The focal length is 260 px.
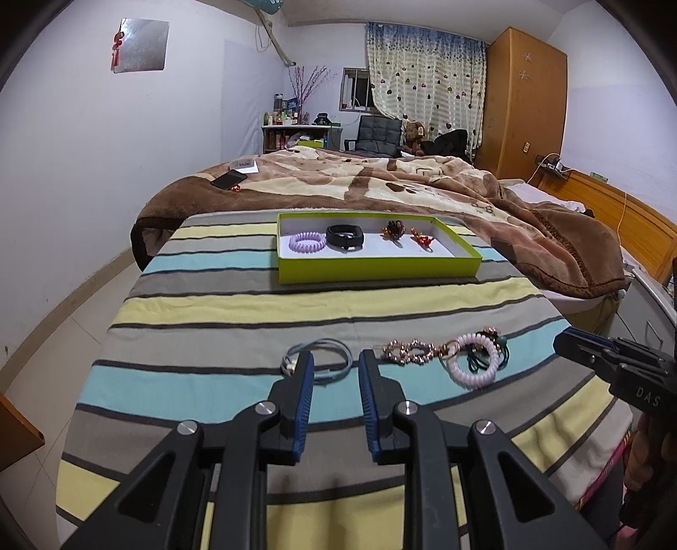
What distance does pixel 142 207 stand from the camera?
1.21m

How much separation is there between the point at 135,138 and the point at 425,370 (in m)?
1.71

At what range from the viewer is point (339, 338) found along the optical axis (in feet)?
0.75

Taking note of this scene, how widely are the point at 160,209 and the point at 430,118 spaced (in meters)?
2.59

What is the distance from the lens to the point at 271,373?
19.4 centimetres

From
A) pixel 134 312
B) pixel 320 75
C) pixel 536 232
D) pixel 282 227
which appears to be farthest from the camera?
pixel 320 75

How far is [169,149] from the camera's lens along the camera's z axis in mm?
1256

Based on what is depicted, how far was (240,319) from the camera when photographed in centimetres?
23.9

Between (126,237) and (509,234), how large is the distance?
1866 millimetres

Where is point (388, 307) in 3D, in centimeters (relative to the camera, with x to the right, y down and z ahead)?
(5.6, 1.8, 27.0)

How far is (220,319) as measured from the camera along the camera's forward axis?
236 mm

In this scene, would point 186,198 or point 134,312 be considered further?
point 186,198

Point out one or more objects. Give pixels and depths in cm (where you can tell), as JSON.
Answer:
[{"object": "phone", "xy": [228, 180], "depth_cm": 83.4}, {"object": "striped cloth", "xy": [254, 305], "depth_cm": 25.7}, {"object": "pink spiral tie", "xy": [474, 361]}, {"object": "black band", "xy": [345, 237]}, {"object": "gold clip", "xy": [401, 353], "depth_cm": 21.8}, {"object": "purple spiral tie", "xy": [306, 242]}]

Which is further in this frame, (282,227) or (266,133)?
(266,133)

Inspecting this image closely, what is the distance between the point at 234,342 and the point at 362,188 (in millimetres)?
852

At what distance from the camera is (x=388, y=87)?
202.8cm

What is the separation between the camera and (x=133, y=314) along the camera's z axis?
0.728 feet

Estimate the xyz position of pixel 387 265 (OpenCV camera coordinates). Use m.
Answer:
(0.062, -0.030, 0.299)
